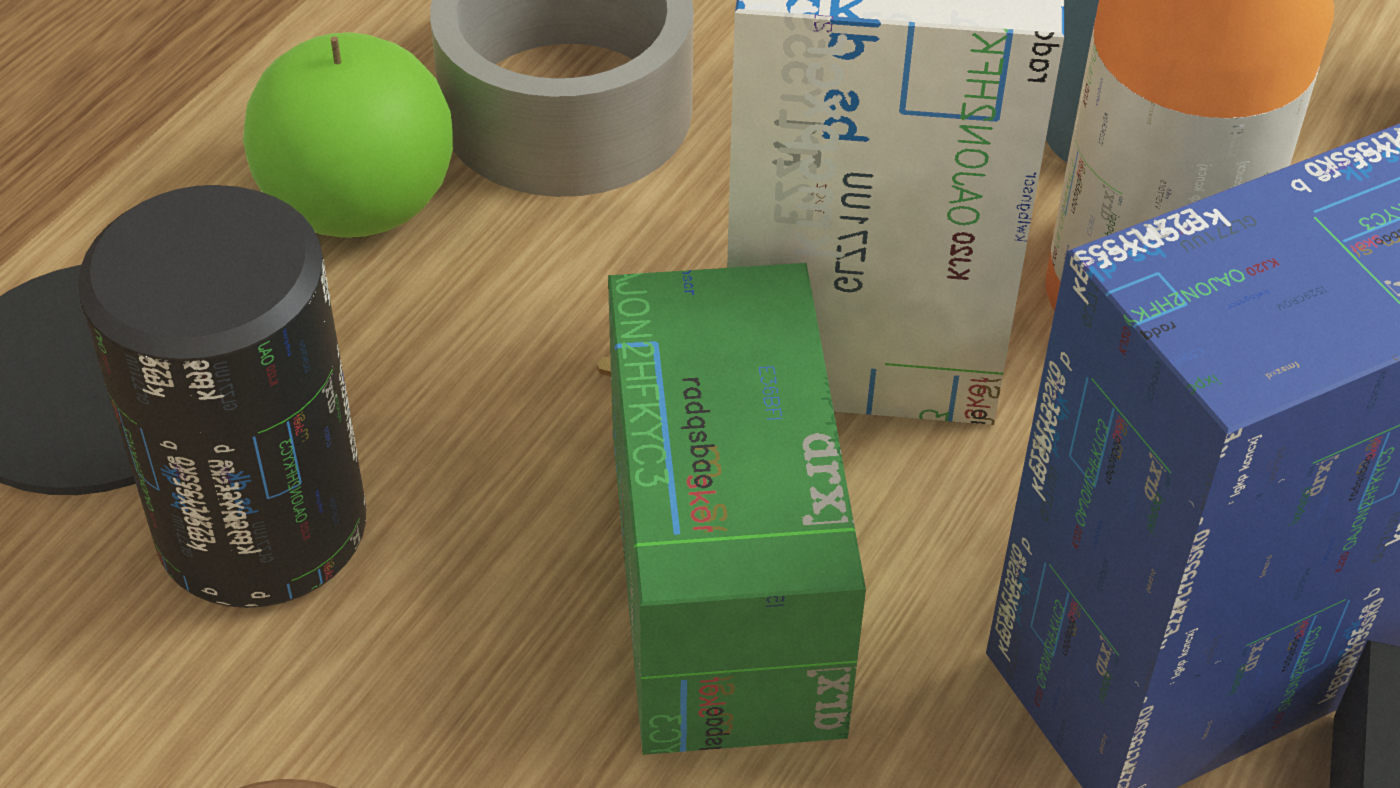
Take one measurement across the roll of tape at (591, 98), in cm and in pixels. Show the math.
Physical size ≈ 8.9 cm
Endpoints: (445, 98), (691, 98)
Size in pixels = 691 - 445 = 246 px
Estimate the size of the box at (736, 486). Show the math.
Physical size ≈ 14.2 cm
Endpoints: (716, 268), (760, 745)
Size in pixels = √((760 - 716)² + (745 - 268)²) = 479 px
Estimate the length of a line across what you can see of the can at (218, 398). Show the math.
Physical size ≈ 6.4 cm
Endpoints: (119, 429), (340, 362)
Size in pixels = √((340 - 119)² + (429 - 362)²) = 231 px
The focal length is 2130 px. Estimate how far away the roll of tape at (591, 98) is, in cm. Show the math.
Depth = focal length · physical size / size in pixels = 2130 · 8.9 / 246 = 77.1 cm
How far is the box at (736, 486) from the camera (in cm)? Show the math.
Depth = focal length · physical size / size in pixels = 2130 · 14.2 / 479 = 63.1 cm
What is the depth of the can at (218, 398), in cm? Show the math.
Depth = focal length · physical size / size in pixels = 2130 · 6.4 / 231 = 59.0 cm
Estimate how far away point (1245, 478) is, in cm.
49.7
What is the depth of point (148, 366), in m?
0.567
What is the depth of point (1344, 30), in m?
0.839
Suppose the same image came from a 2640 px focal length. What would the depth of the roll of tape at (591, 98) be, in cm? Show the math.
Depth = focal length · physical size / size in pixels = 2640 · 8.9 / 246 = 95.5 cm
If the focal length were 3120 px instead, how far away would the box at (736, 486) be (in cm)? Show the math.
Depth = focal length · physical size / size in pixels = 3120 · 14.2 / 479 = 92.5 cm
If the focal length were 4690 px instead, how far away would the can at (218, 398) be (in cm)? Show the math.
Depth = focal length · physical size / size in pixels = 4690 · 6.4 / 231 = 129.9 cm
